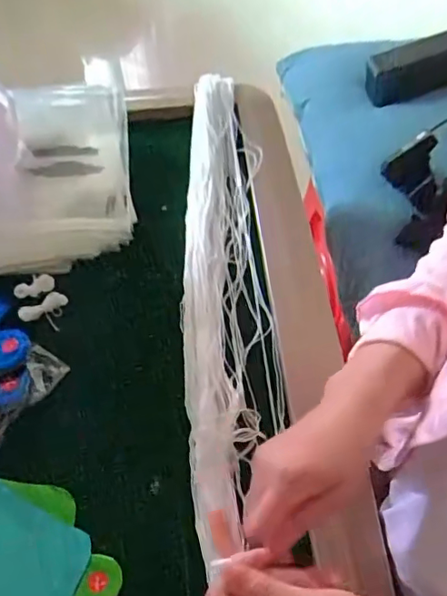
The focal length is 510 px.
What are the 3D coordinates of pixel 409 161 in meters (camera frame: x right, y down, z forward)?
(0.243, -0.156, 0.743)

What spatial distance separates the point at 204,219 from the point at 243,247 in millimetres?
49

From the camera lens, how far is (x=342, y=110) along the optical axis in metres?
0.94

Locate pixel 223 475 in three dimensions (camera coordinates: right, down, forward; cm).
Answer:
(0.1, 15.3, 41.2)

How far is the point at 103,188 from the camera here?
61.5cm

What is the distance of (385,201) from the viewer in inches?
31.13

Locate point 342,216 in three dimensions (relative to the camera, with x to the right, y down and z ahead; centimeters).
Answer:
(17.0, -9.5, 79.0)

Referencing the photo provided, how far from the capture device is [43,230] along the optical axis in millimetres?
574

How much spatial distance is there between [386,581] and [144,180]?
1.578 feet

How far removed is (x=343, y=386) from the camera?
358mm

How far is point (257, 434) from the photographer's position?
17.01 inches

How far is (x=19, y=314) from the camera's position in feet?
1.74

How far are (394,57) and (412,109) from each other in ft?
0.25

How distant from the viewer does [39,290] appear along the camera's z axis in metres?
0.55

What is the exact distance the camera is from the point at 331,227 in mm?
791

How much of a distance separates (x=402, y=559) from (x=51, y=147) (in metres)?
0.55
